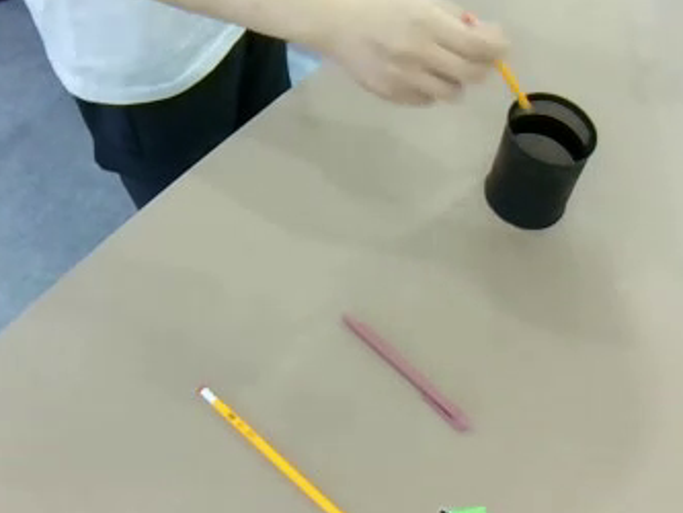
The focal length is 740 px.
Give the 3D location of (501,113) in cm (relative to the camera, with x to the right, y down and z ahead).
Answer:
(17.1, -15.2, 77.2)

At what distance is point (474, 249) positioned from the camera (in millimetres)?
684

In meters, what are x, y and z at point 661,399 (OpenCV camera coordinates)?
(0.289, 0.119, 0.617)

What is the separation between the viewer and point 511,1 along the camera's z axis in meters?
0.870

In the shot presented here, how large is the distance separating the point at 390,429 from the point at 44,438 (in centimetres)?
28.8

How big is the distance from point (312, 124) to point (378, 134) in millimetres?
67

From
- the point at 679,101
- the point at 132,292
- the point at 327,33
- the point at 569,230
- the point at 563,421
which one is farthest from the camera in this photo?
the point at 679,101

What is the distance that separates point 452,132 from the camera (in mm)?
755

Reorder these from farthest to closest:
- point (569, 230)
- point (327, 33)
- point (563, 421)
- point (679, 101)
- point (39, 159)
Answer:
1. point (39, 159)
2. point (679, 101)
3. point (569, 230)
4. point (563, 421)
5. point (327, 33)

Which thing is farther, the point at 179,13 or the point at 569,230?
the point at 179,13

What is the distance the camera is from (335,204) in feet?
2.300

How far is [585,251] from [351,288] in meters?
0.230

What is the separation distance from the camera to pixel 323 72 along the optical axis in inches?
31.04

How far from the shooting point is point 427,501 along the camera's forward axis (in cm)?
56.3

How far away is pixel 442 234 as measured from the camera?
69.0 cm

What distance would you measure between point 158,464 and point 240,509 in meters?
0.077

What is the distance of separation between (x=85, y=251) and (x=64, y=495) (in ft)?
4.209

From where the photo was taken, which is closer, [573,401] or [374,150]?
[573,401]

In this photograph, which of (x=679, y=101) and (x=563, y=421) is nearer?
(x=563, y=421)

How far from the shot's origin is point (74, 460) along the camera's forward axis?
22.12 inches

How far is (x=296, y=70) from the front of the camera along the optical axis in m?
1.883

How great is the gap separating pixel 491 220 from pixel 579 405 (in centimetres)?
19.3

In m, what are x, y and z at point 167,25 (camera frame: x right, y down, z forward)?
(-0.196, -0.274, 0.830)
